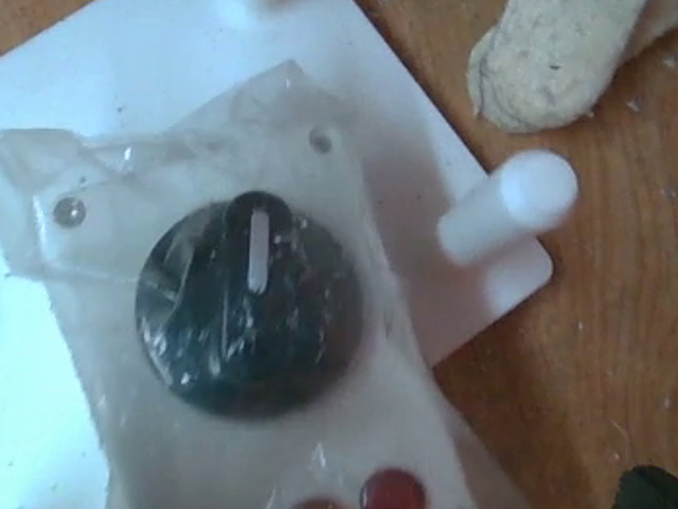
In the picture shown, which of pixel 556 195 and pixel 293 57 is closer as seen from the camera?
pixel 556 195

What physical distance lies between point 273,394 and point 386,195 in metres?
0.07

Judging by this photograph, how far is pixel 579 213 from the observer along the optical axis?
204 mm

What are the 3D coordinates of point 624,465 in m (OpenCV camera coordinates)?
(0.071, 0.052, 0.194)

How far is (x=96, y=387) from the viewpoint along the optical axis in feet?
0.41

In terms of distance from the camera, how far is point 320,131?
14.5cm

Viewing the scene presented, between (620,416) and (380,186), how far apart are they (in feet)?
0.28

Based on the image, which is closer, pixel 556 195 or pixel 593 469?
pixel 556 195

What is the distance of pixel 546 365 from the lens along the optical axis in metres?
0.20

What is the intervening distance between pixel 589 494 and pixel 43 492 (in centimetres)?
13.0

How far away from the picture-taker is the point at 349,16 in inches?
7.46

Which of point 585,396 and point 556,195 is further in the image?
point 585,396

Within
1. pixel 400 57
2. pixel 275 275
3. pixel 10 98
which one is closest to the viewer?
pixel 275 275

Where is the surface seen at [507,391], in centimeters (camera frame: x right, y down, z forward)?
(4.2, 3.4, 19.3)

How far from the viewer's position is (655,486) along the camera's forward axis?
8.8 cm

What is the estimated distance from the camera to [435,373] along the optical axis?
0.628ft

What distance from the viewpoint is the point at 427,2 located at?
20.9cm

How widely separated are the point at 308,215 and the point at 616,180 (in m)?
0.11

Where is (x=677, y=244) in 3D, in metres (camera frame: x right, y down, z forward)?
(0.089, -0.003, 0.206)

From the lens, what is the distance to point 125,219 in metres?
0.13

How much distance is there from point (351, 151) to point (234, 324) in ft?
0.15

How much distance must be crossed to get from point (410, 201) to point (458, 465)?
7.0 cm

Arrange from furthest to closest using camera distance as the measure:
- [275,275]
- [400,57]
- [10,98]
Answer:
[400,57] > [10,98] > [275,275]
